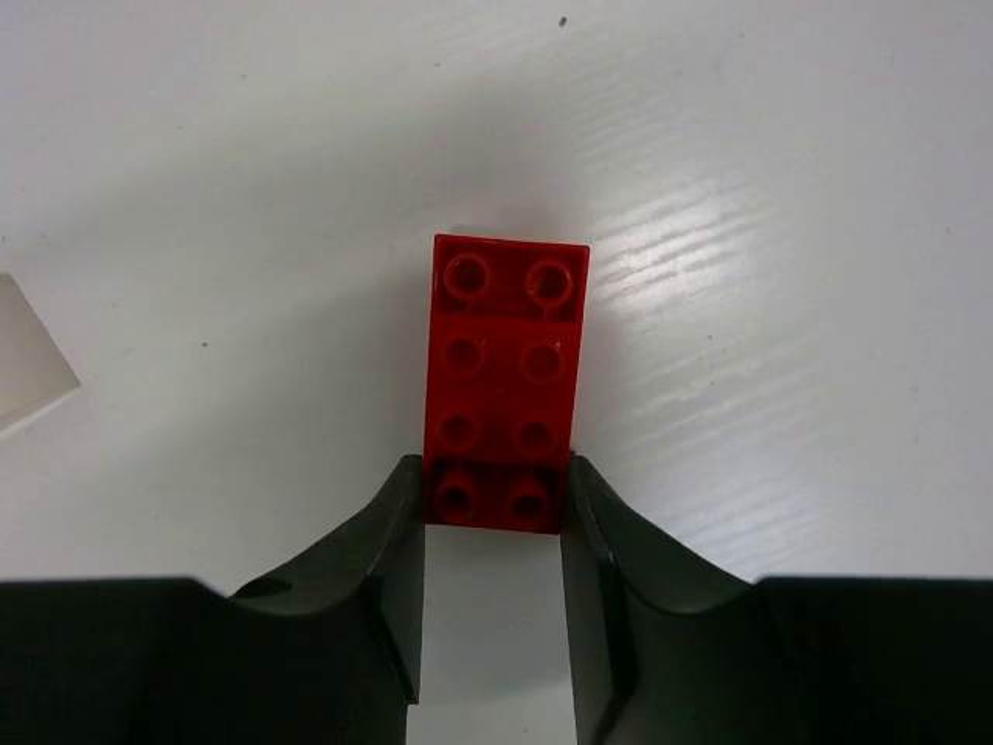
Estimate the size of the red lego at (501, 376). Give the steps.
Physical size: about 6.2 cm
Edges: (489, 527), (512, 240)
Size in pixels = sqrt((512 - 489)^2 + (527 - 240)^2) = 288 px
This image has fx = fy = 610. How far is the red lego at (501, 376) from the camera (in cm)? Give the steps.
Depth = focal length * physical size / size in pixels = 610 * 6.2 / 288 = 13.1 cm
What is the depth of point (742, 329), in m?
0.143
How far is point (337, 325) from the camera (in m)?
0.146
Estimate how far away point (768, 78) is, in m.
0.132
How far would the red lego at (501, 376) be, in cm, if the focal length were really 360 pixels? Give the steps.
Depth = focal length * physical size / size in pixels = 360 * 6.2 / 288 = 7.8 cm
